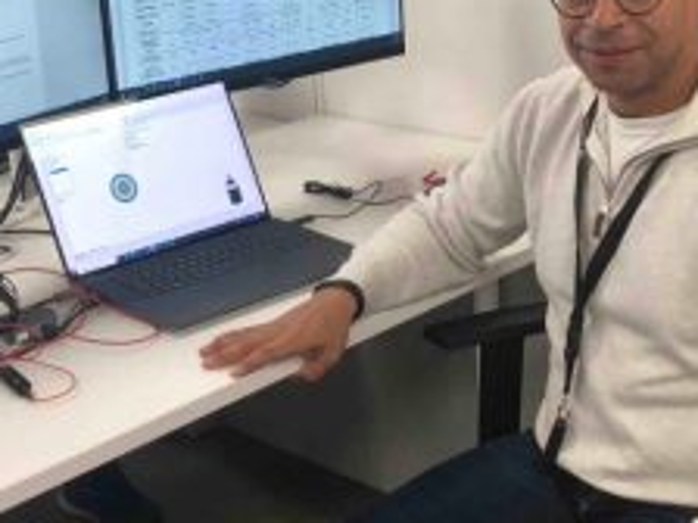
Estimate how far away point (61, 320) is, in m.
1.92
